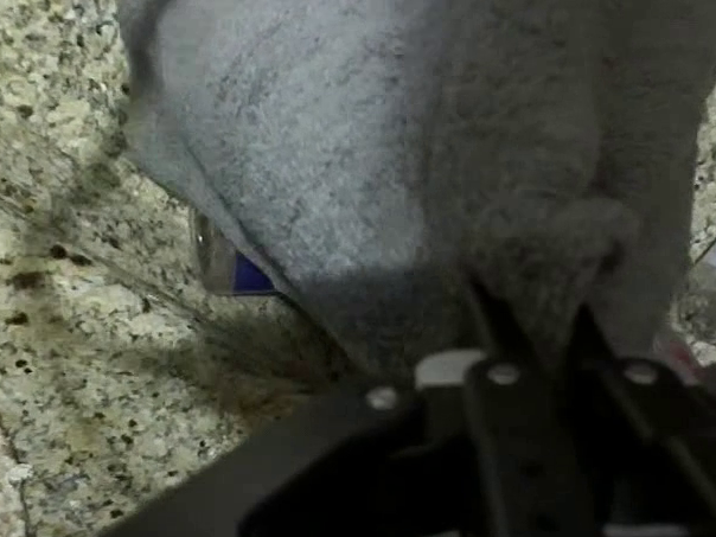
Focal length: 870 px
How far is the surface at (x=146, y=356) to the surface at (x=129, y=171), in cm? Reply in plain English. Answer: That's roughly 12.5 cm.
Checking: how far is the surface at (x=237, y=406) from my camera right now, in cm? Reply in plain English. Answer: That's 47.2 cm.
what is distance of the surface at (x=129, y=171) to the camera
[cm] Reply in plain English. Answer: Its depth is about 51.4 cm.
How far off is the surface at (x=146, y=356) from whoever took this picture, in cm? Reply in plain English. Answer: It's 44.9 cm away.
